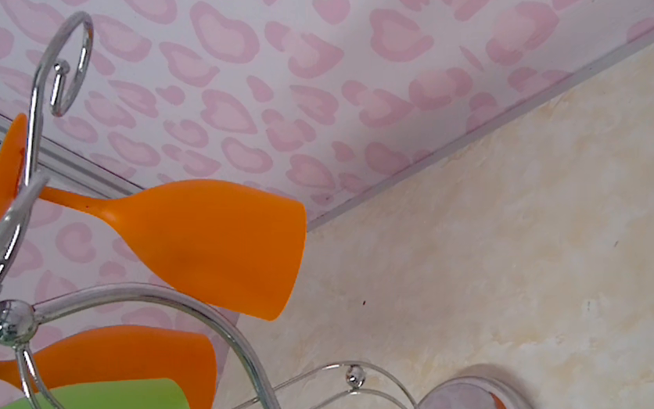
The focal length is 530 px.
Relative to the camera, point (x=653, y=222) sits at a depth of 341 millimeters.
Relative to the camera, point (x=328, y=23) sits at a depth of 561 millimeters.
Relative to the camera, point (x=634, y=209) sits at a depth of 360 millimeters.
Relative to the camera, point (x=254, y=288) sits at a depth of 354 millimeters.
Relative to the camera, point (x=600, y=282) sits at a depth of 355 millimeters.
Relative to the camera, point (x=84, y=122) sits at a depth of 823 millimeters.
